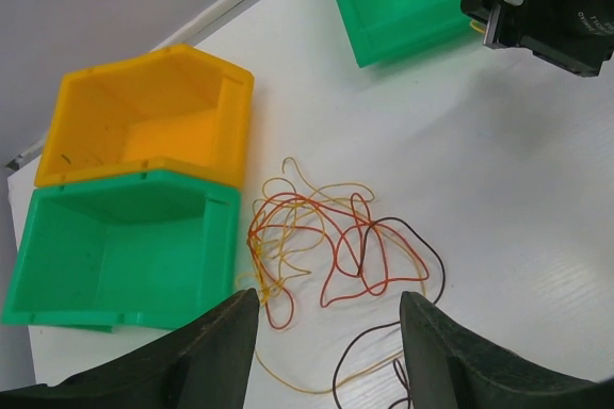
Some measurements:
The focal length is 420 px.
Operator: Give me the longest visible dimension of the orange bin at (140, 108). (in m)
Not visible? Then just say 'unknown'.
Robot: About 0.184 metres.
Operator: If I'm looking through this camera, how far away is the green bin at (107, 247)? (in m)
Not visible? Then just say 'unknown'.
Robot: About 0.420 metres.
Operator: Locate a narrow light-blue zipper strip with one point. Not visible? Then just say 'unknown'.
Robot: unknown
